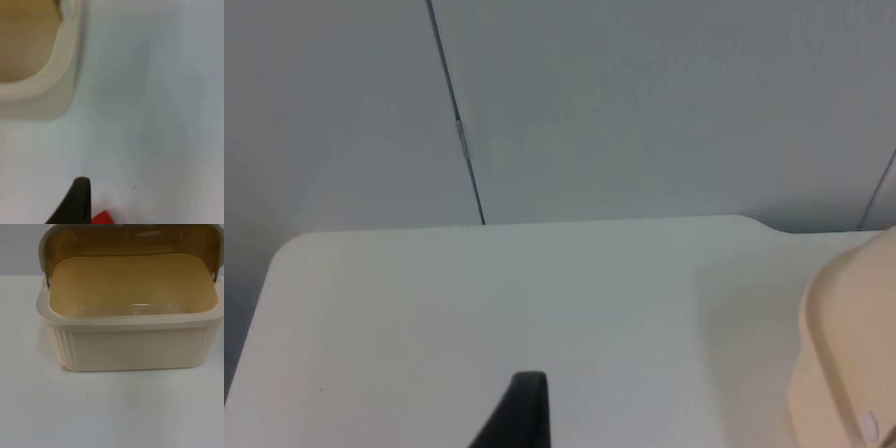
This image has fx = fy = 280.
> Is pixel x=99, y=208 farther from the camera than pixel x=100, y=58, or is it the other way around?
pixel x=100, y=58
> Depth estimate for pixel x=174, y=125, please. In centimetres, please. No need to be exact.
44
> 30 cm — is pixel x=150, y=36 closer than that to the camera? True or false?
false
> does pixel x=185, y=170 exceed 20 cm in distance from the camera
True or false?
true
